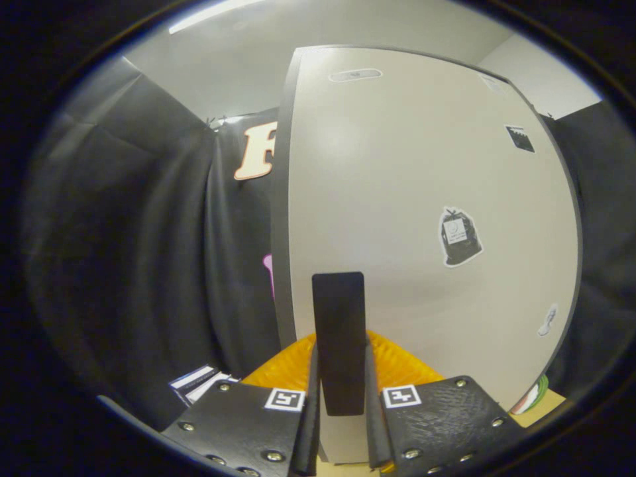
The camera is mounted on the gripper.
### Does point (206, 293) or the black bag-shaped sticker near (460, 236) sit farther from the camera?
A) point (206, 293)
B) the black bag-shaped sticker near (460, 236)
A

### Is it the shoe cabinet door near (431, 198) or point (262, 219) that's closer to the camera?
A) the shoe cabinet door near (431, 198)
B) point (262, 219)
A

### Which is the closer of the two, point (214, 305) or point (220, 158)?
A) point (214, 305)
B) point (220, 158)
A

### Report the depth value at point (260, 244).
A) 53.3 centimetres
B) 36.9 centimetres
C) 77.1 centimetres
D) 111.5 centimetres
C

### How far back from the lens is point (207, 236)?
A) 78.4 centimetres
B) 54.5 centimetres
A

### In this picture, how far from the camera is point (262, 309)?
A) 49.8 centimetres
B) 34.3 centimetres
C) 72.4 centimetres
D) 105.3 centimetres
C

